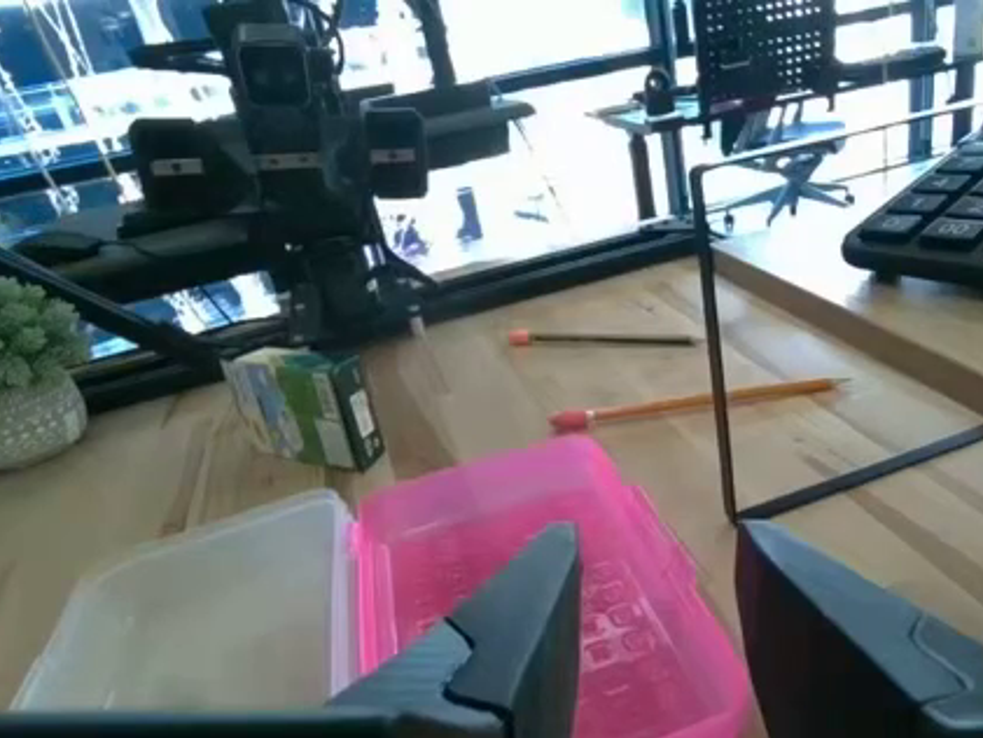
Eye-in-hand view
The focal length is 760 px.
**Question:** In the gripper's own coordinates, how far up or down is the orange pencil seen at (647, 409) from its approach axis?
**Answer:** down 0.113 m

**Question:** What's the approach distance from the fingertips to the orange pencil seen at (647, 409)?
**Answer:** 0.383 m

